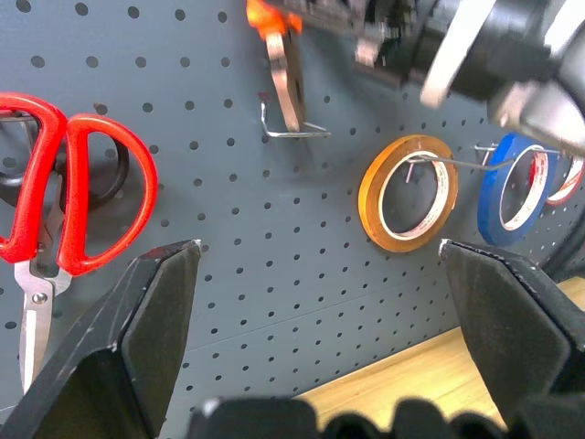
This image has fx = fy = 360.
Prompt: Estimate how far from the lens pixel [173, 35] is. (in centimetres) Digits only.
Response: 19.8

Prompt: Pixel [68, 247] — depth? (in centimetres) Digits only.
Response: 17.7

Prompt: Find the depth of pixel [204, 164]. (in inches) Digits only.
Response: 9.1

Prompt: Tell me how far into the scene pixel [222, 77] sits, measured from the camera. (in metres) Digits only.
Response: 0.216

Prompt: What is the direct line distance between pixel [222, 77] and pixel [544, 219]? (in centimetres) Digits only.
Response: 42.8

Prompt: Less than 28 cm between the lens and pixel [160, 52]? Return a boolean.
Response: True

